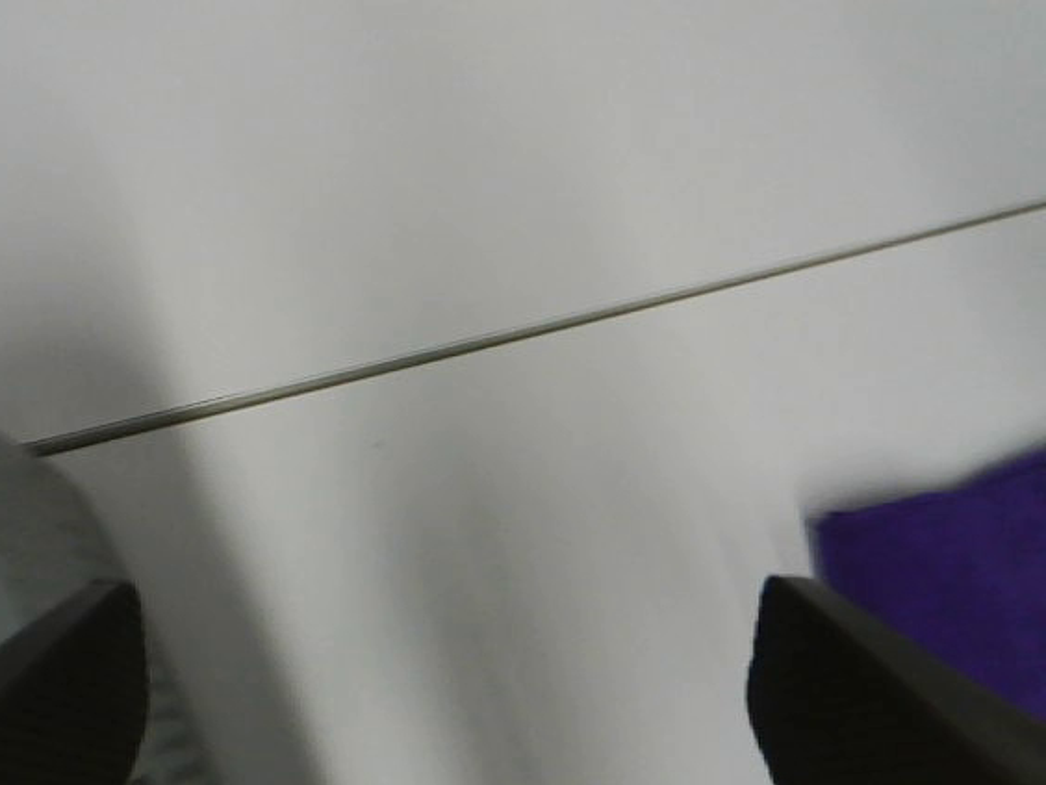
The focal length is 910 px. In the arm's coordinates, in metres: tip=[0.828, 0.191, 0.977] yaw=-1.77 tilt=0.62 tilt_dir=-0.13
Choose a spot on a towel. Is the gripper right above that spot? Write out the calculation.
Towel: pixel (952, 578)
Spot straight below the gripper: (460, 643)
Offset right in the picture: about 0.186 m
Offset up in the picture: about 0.027 m
Picture right, in the arm's axes = (cos(yaw), sin(yaw)) = (cos(-1.77), sin(-1.77)) = (-0.198, -0.980)
Picture up, in the arm's axes = (-sin(yaw), cos(yaw)) = (0.980, -0.198)
Move = offset right * picture right + offset up * picture up = 0.186 * (-0.198, -0.980) + 0.027 * (0.980, -0.198) = (-0.010, -0.188) m
Goal = tip + move = (0.828, 0.191) + (-0.010, -0.188) = (0.818, 0.003) m
Length of the move = sqrt((-0.010)^2 + (-0.188)^2) = 0.188 m
Lined up (within 0.02 m)? 0.188 >= 0.02, so no
